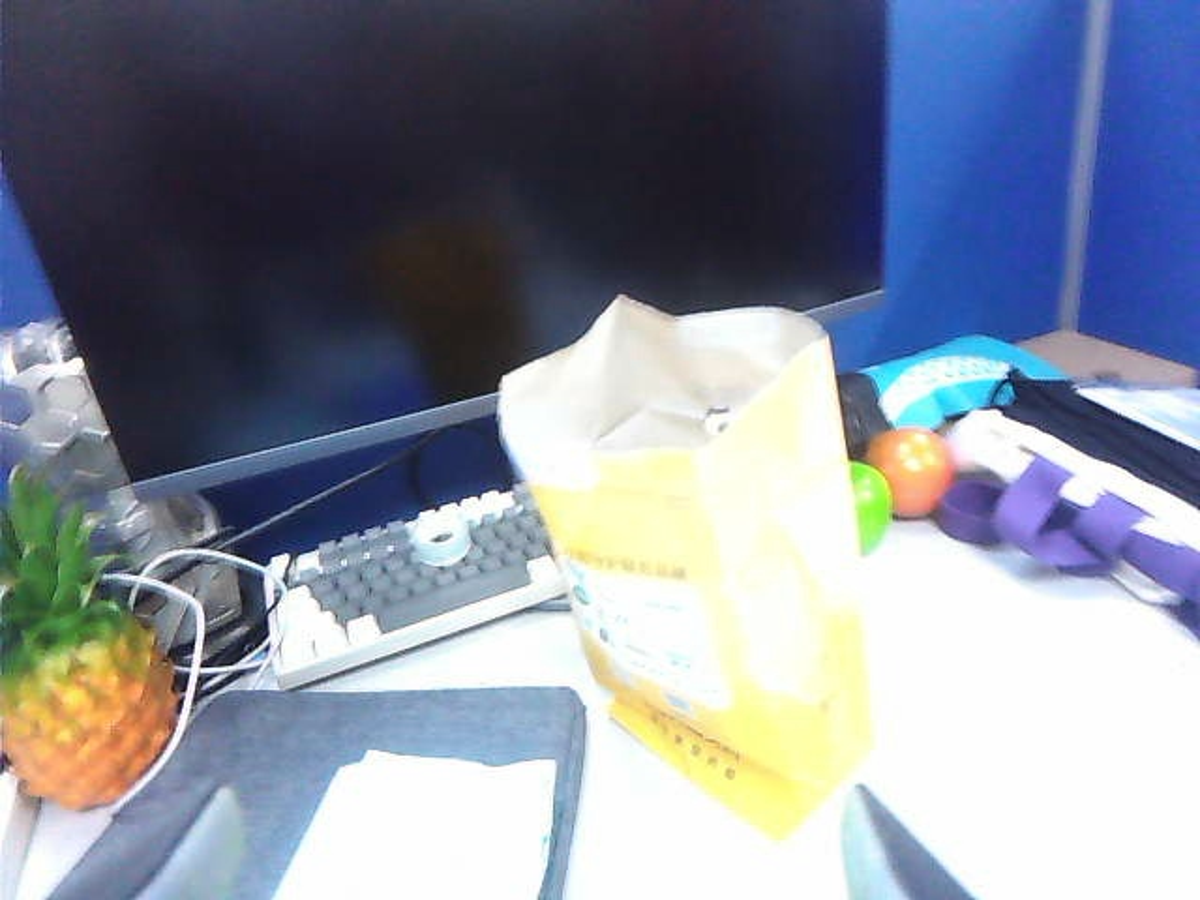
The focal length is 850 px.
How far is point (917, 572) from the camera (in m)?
0.679
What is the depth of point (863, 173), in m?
0.703
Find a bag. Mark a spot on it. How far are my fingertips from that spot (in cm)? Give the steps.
Where the fingertips would meet: pixel (532, 793), depth ≈ 9.5 cm
Bag: pixel (722, 584), depth ≈ 37.3 cm
Ahead = object depth − fingertip depth = 37.3 − 9.5 = 27.8 cm
Right of the fingertips ≈ 5.6 cm
Down from the fingertips ≈ 2.0 cm
Total distance = √(ahead² + right² + down²) = √(27.8² + 5.6² + 2.0²) = 28.4 cm
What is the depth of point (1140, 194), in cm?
89.8
